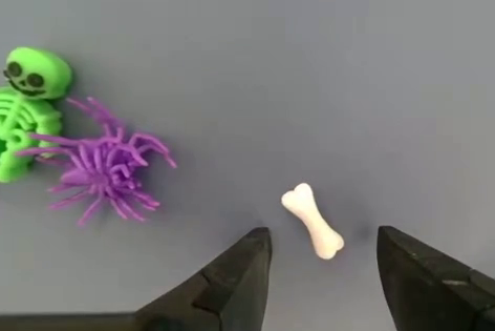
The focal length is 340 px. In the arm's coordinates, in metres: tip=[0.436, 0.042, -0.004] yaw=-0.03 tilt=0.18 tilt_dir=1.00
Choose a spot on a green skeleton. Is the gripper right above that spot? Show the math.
Green skeleton: at (7, 110)
Where the gripper would land: (319, 247)
Error right in the image ≈ -0.078 m
Error up in the image ≈ 0.043 m
Image right, in the arm's axes = (cos(yaw), sin(yaw)) = (cos(-0.03), sin(-0.03)) = (1.000, -0.030)
Image up, in the arm's axes = (-sin(yaw), cos(yaw)) = (0.030, 1.000)
Move = error right × image right + error up × image up = -0.078 × (1.000, -0.030) + 0.043 × (0.030, 1.000) = (-0.077, 0.045) m
Goal = tip + move = (0.436, 0.042) + (-0.077, 0.045) = (0.359, 0.087) m
Distance to move = √((-0.077)² + 0.045²) = 0.089 m
Lined up (within 0.02 m)? 0.089 ≥ 0.02, so no
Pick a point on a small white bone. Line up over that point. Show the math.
Small white bone: at (313, 220)
Where the gripper would land: (319, 247)
Error right in the image ≈ -0.002 m
Error up in the image ≈ 0.010 m
Image right, in the arm's axes = (cos(yaw), sin(yaw)) = (cos(-0.03), sin(-0.03)) = (1.000, -0.030)
Image up, in the arm's axes = (-sin(yaw), cos(yaw)) = (0.030, 1.000)
Move = error right × image right + error up × image up = -0.002 × (1.000, -0.030) + 0.010 × (0.030, 1.000) = (-0.002, 0.010) m
Goal = tip + move = (0.436, 0.042) + (-0.002, 0.010) = (0.434, 0.052) m
Distance to move = √((-0.002)² + 0.010²) = 0.010 m
Lined up before moving (within 0.02 m)? 0.010 < 0.02, so yes
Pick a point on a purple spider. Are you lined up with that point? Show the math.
Purple spider: at (105, 167)
Where the gripper would land: (319, 247)
Error right in the image ≈ -0.059 m
Error up in the image ≈ 0.028 m
Image right, in the arm's axes = (cos(yaw), sin(yaw)) = (cos(-0.03), sin(-0.03)) = (1.000, -0.030)
Image up, in the arm's axes = (-sin(yaw), cos(yaw)) = (0.030, 1.000)
Move = error right × image right + error up × image up = -0.059 × (1.000, -0.030) + 0.028 × (0.030, 1.000) = (-0.058, 0.030) m
Goal = tip + move = (0.436, 0.042) + (-0.058, 0.030) = (0.378, 0.072) m
Distance to move = √((-0.058)² + 0.030²) = 0.065 m
Lined up (within 0.02 m)? 0.065 ≥ 0.02, so no
